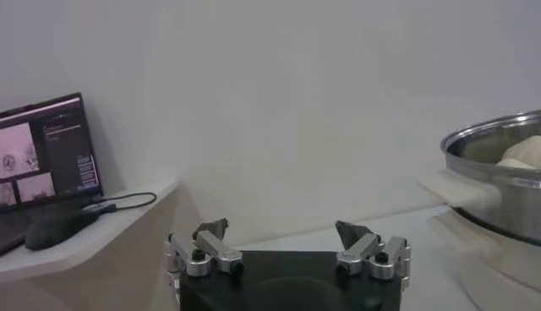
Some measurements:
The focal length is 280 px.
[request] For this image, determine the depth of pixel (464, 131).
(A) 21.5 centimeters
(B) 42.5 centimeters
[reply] B
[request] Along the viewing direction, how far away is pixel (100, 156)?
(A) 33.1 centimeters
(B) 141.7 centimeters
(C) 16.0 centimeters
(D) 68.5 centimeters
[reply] D
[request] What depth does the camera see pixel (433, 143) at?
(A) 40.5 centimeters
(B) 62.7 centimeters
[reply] B
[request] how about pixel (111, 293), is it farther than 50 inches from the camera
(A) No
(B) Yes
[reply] A
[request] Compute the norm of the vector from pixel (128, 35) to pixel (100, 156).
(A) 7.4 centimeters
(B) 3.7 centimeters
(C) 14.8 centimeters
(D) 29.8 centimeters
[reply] D
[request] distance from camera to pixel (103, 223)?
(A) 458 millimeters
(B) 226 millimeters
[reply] A
